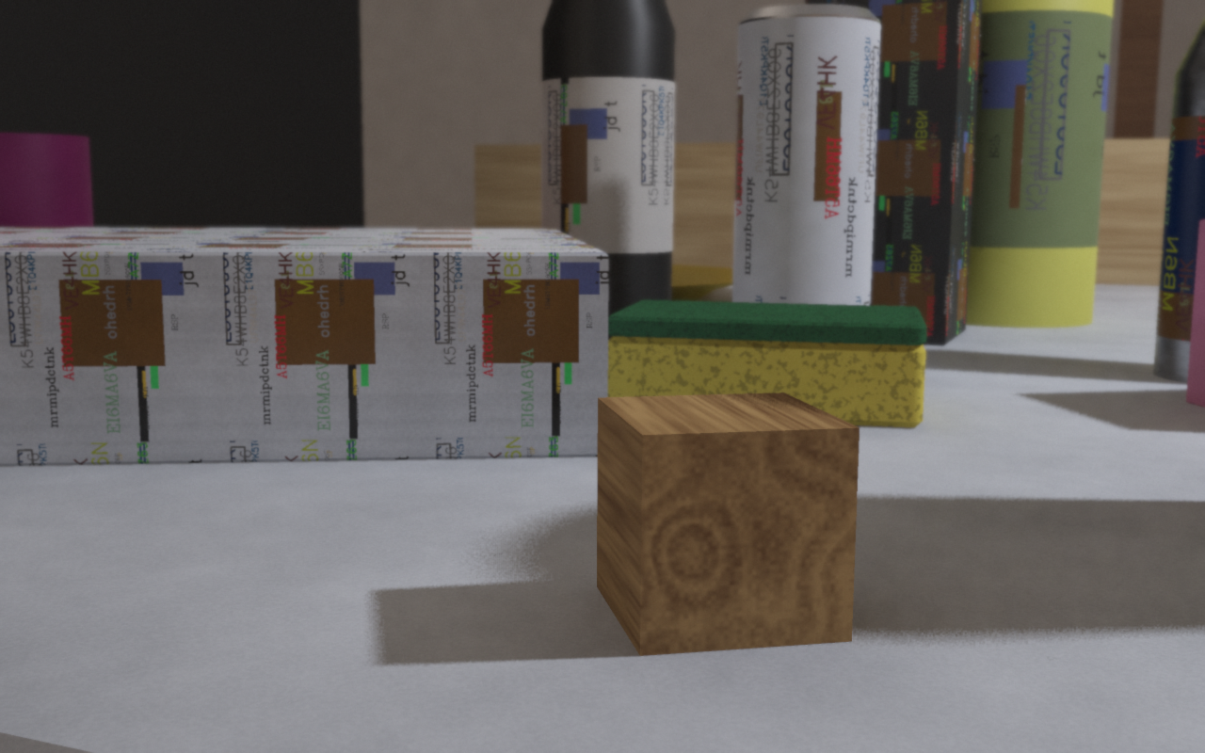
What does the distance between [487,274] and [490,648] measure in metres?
0.14

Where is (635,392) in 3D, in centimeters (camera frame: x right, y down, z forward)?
(1.0, 0.5, 37.3)

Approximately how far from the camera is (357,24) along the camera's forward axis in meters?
1.15

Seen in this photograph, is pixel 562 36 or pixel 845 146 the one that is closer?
pixel 845 146

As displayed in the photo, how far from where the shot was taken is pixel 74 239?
36.8 centimetres

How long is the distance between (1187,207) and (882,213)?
139 mm

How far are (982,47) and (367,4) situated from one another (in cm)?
353.7

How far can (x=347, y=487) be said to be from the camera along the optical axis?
28.5 cm

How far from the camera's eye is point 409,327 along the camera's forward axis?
1.010 feet

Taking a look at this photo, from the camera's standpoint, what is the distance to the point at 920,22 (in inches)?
21.17

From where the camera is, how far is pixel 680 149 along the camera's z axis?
1.04 m

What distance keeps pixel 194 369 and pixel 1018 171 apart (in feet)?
1.47

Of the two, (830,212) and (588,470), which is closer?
(588,470)

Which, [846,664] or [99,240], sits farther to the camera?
[99,240]

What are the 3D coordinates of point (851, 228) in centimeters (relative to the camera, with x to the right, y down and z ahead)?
(9.2, -5.5, 46.2)

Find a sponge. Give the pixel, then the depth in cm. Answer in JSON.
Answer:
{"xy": [776, 355], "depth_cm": 36.3}

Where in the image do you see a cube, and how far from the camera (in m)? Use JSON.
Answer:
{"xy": [726, 520], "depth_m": 0.182}

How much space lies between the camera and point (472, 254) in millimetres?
307

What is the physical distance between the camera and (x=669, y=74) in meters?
0.55
